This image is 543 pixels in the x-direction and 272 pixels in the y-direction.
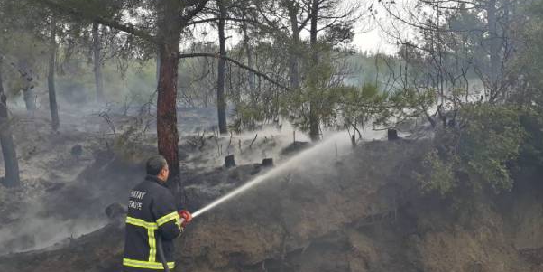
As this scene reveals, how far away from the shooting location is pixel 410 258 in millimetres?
7946

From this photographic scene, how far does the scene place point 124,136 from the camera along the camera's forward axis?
28.6 feet

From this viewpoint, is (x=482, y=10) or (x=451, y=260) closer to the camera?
(x=451, y=260)

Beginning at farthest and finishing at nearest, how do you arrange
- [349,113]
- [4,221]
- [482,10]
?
[482,10]
[4,221]
[349,113]

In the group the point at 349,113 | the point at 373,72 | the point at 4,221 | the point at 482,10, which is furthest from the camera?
the point at 373,72

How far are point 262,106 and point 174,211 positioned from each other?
3568 millimetres

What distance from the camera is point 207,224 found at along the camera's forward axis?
8.25 m

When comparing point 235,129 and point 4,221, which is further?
point 4,221

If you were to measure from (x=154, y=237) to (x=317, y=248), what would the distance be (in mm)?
4004

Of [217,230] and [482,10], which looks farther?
[482,10]

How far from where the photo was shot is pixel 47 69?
62.5 feet

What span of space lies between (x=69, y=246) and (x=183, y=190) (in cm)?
224

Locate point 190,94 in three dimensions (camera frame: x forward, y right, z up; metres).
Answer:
(21.31, -3.63, 1.86)

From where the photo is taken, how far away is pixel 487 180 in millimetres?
7972

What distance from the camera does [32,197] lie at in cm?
1462

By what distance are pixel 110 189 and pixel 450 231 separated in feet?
29.7

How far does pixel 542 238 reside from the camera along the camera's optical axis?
8.33 metres

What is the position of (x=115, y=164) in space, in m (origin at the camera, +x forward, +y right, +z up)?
(13.82, -4.55, -0.82)

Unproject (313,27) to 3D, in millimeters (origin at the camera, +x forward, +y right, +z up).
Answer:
(12235, 1080, 2788)

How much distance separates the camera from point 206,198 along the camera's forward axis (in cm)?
894

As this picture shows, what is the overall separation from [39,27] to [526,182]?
29.7 ft

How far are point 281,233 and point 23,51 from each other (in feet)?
27.4

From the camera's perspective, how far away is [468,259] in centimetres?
785
